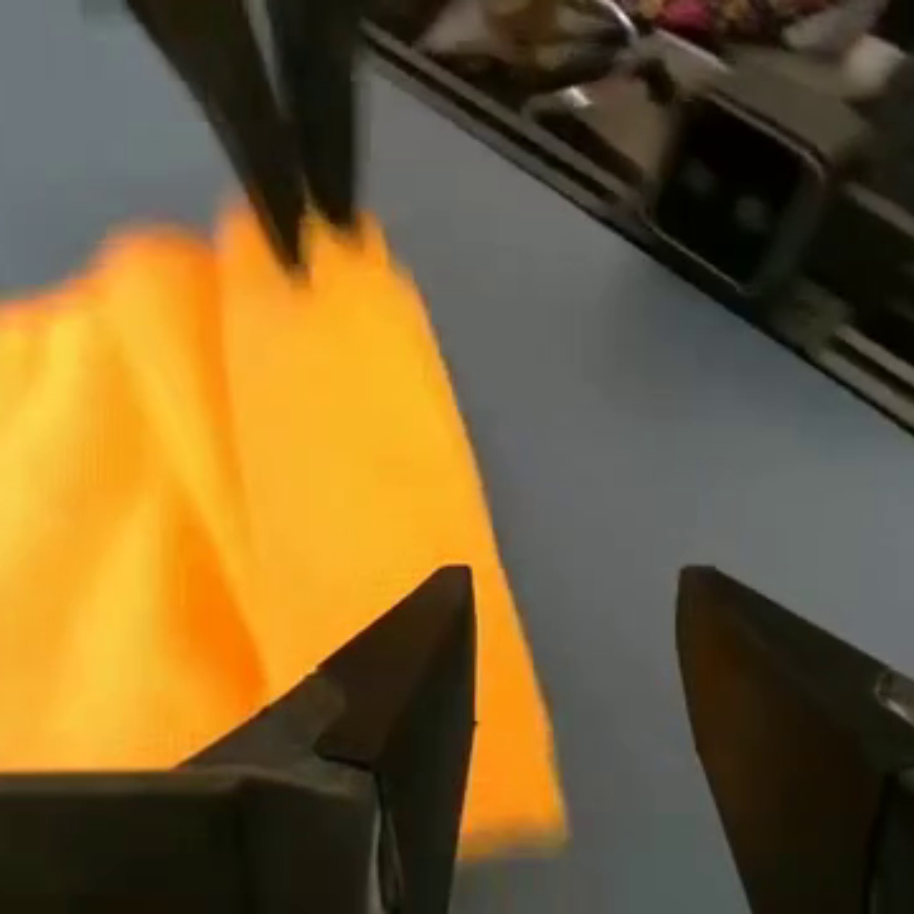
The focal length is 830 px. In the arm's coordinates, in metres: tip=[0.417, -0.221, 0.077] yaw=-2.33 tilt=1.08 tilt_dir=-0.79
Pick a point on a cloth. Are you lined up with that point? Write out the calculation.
Cloth: pixel (62, 506)
Going straight down, the gripper lands at: (540, 779)
Offset right in the picture ≈ -0.103 m
Offset up in the picture ≈ 0.051 m
Picture right, in the arm's axes = (cos(yaw), sin(yaw)) = (cos(-2.33), sin(-2.33)) = (-0.688, -0.725)
Picture up, in the arm's axes = (-sin(yaw), cos(yaw)) = (0.725, -0.688)
Move = offset right · picture right + offset up · picture up = -0.103 · (-0.688, -0.725) + 0.051 · (0.725, -0.688) = (0.108, 0.040) m
Target = tip + move = (0.417, -0.221) + (0.108, 0.040) = (0.525, -0.181) m
Distance to move = √(0.108² + 0.040²) = 0.115 m
Lined up (within 0.02 m)? 0.115 ≥ 0.02, so no
